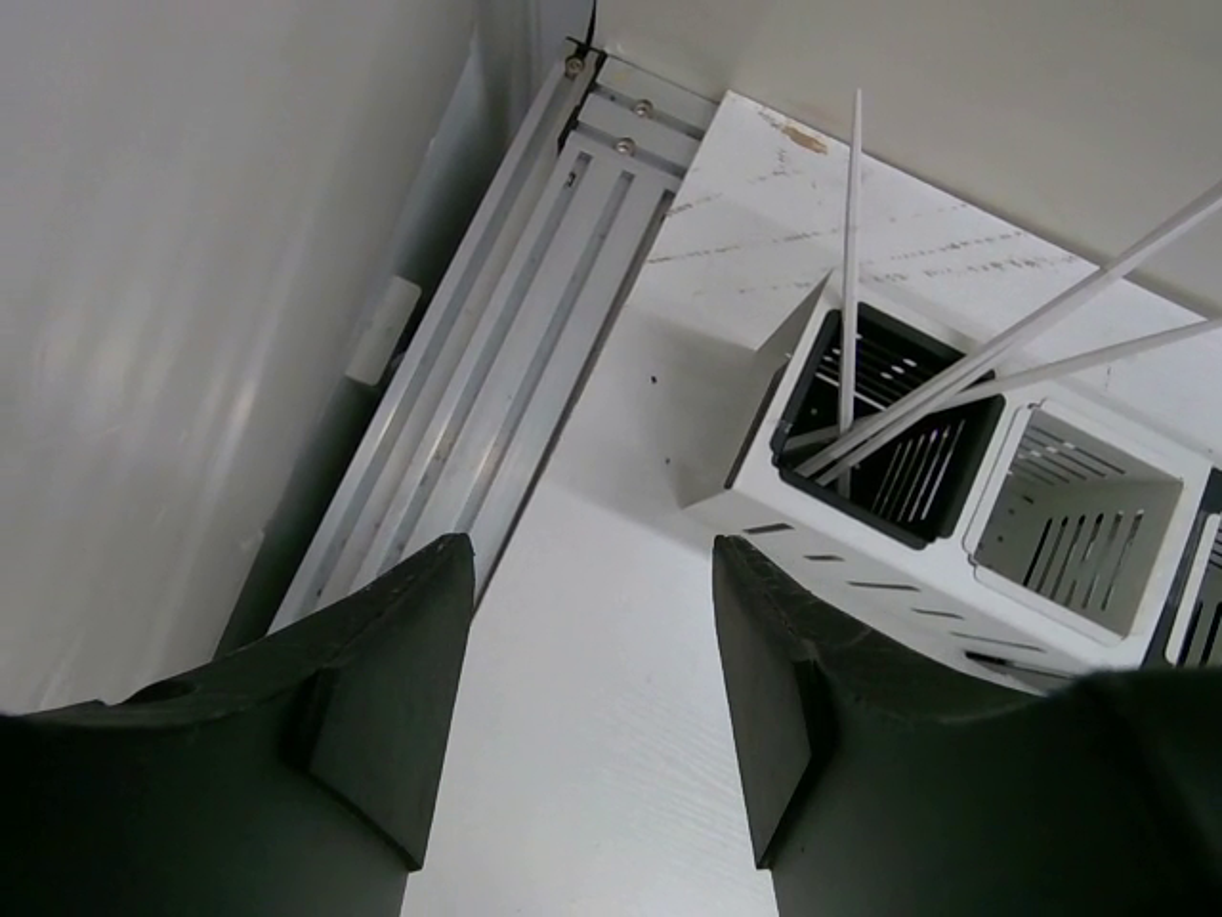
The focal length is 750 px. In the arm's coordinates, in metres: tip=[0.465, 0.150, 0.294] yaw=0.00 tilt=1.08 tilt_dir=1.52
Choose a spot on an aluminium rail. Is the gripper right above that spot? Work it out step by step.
Aluminium rail: at (487, 363)
Going straight down, the gripper lands at: (560, 591)
Gap right in the picture ≈ -0.045 m
Gap up in the picture ≈ 0.138 m
Picture right, in the arm's axes = (cos(yaw), sin(yaw)) = (cos(0.00), sin(0.00)) = (1.000, 0.000)
Picture up, in the arm's axes = (-sin(yaw), cos(yaw)) = (0.000, 1.000)
Move = gap right × picture right + gap up × picture up = -0.045 × (1.000, 0.000) + 0.138 × (0.000, 1.000) = (-0.045, 0.138) m
Goal = tip + move = (0.465, 0.150) + (-0.045, 0.138) = (0.420, 0.288) m
Distance to move = √((-0.045)² + 0.138²) = 0.145 m
Lined up (within 0.02 m)? 0.145 ≥ 0.02, so no
